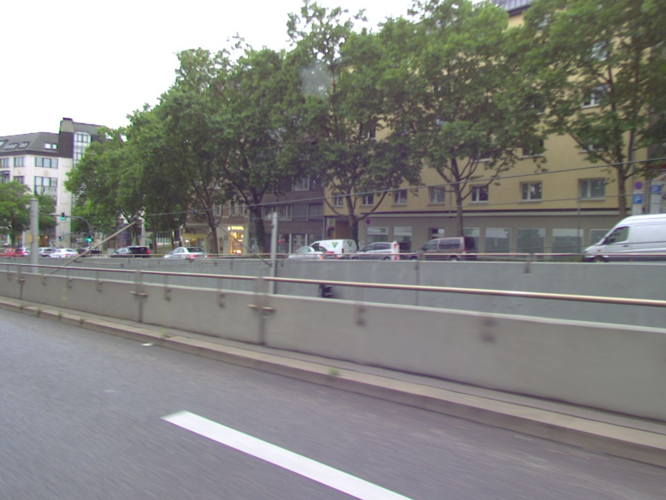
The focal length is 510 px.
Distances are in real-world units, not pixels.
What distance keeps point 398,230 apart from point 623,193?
1821 cm

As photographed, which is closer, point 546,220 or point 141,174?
point 546,220

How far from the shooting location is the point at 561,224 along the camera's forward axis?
107 ft

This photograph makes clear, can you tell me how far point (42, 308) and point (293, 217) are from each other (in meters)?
41.3

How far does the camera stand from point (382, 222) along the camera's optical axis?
4371 cm

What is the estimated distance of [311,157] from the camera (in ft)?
141

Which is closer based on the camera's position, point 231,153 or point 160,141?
point 160,141

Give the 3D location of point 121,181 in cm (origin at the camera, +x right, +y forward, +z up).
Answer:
(-2274, 5557, 720)

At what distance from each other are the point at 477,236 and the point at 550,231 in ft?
17.9

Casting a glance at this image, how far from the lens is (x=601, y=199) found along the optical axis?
30919 millimetres

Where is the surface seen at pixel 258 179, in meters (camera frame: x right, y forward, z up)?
(-5.81, 39.73, 5.39)

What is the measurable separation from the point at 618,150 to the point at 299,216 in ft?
107

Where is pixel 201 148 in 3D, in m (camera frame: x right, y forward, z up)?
(-10.63, 41.47, 8.07)

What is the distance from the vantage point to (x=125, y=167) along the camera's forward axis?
5574 cm

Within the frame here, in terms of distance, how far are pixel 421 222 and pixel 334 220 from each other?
405 inches

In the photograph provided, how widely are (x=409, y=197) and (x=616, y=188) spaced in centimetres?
1585

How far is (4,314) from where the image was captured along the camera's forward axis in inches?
488

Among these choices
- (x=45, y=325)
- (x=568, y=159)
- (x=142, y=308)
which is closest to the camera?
(x=142, y=308)

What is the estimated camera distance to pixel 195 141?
44.1 m

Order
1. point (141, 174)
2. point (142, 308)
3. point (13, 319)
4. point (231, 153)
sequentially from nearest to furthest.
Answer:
point (142, 308)
point (13, 319)
point (231, 153)
point (141, 174)

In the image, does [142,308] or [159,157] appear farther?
[159,157]

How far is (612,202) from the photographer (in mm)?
30198

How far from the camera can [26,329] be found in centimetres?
992
